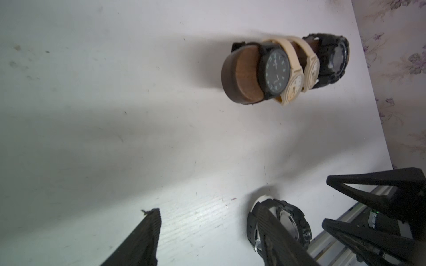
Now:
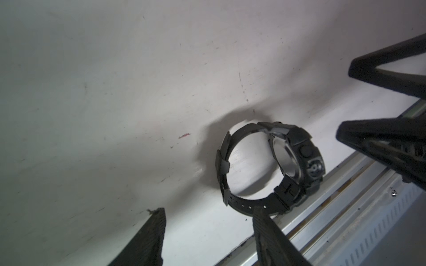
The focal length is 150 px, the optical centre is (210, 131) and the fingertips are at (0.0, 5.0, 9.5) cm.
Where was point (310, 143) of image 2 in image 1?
[304, 219]
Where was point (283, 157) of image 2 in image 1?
[288, 224]
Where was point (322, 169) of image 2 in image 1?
[310, 235]
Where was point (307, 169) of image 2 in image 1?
[303, 234]
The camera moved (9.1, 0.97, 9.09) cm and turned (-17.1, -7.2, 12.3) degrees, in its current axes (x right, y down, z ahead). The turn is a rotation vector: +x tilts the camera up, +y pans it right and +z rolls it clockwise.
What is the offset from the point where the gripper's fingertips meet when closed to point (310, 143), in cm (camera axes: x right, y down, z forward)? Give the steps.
Same point in image 1: (304, 219)
Lens distortion: small
Corrected for the turn = (304, 219) rotated by (17.1, 7.2, -12.3) degrees = (333, 149)
Parallax in x = 333 - 310 = 23 px
Pixels from centre = 333 - 210 = 123 px
Depth = (focal length * move right - pixels from centre * move ahead) / parallax = (150 * 9.1 - 123 * 9.09) / 23 = (1365 - 1118.07) / 23 = 246.93 / 23 = 10.7 cm
Right of the camera = (x - centre x) * depth / focal length = (310 - 210) * 10.7 / 150 = 7.1 cm
Down from the camera = (y - centre y) * depth / focal length = (143 - 131) * 10.7 / 150 = 0.9 cm
Offset = (right, down, depth) - fingertips = (7.1, 0.9, 10.7) - (0.0, 5.0, 9.5) = (7.1, -4.1, 1.2) cm
Would the fingertips close on that exact spot? no
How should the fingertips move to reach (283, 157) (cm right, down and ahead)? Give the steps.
Same point in image 1: (288, 224)
Lens distortion: small
Corrected for the turn = (288, 224) rotated by (17.1, 7.2, -12.3) degrees = (316, 156)
Parallax in x = 316 - 283 = 33 px
Pixels from centre = 316 - 210 = 106 px
Depth = (focal length * move right - pixels from centre * move ahead) / parallax = (150 * 9.1 - 106 * 9.09) / 33 = (1365 - 963.54) / 33 = 401.46 / 33 = 12.2 cm
Right of the camera = (x - centre x) * depth / focal length = (283 - 210) * 12.2 / 150 = 5.9 cm
Down from the camera = (y - centre y) * depth / focal length = (157 - 131) * 12.2 / 150 = 2.1 cm
Offset = (right, down, depth) - fingertips = (5.9, 2.1, 12.2) - (0.0, 5.0, 9.5) = (5.9, -2.9, 2.7) cm
Would the fingertips close on that exact spot? no
